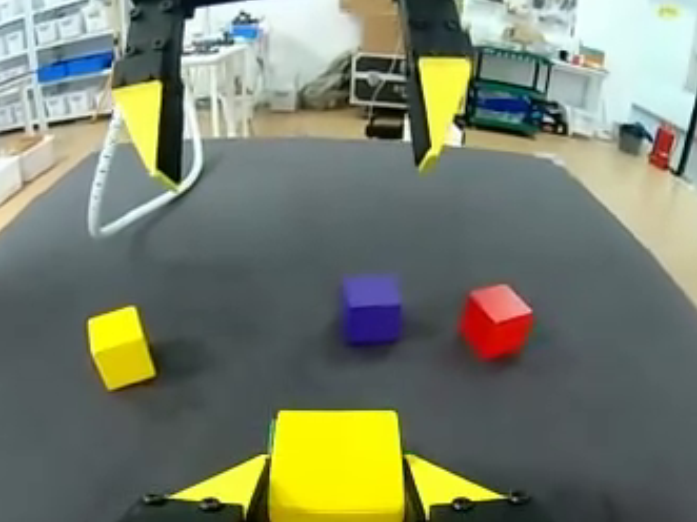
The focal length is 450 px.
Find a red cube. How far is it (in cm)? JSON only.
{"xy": [495, 320], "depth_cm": 24.1}
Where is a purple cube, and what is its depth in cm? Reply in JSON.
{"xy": [369, 295], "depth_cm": 25.3}
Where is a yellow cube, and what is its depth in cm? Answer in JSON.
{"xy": [335, 464], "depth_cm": 10.4}
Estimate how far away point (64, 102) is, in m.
3.591
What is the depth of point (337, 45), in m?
3.510
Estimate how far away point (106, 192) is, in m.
0.429
